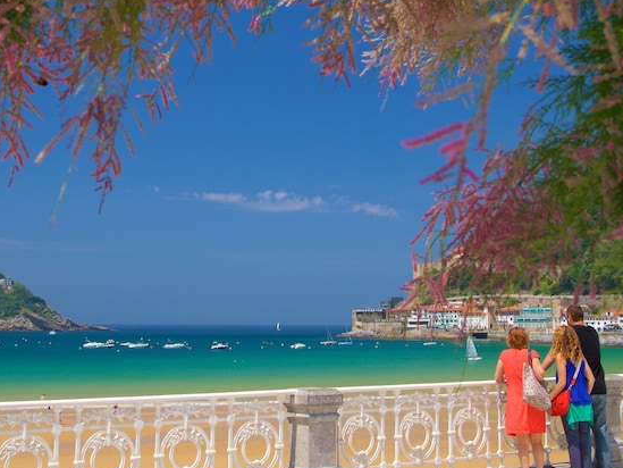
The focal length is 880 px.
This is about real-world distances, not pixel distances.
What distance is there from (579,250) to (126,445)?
6172 millimetres

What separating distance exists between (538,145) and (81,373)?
68.8 metres

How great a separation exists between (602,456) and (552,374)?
5556mm

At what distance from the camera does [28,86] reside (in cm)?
203

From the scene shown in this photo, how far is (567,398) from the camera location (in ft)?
29.2

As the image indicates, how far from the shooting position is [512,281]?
6.46 feet

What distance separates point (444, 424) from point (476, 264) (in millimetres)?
22102

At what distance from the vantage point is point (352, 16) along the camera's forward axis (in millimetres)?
2730

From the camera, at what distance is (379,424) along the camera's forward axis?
28.6 feet

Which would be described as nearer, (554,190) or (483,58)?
(554,190)

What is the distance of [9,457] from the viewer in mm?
6810

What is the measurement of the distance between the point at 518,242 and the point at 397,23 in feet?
4.90

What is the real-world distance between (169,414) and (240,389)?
132 feet

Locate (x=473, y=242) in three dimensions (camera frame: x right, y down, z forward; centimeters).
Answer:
(35, 2, 194)

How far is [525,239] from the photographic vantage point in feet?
5.91

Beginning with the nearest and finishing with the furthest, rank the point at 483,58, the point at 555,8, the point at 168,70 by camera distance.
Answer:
the point at 555,8
the point at 168,70
the point at 483,58

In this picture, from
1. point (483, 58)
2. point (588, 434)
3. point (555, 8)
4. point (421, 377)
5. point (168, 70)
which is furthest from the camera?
point (421, 377)

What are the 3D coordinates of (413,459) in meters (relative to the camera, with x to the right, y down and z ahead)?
(1.02, 2.27, 8.98)

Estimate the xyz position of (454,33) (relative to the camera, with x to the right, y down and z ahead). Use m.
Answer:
(0.20, -0.28, 1.21)

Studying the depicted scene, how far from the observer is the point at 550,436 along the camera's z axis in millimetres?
10200

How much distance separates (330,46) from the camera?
106 inches

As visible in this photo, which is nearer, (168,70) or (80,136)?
(80,136)

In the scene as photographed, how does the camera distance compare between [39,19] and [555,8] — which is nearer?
[555,8]
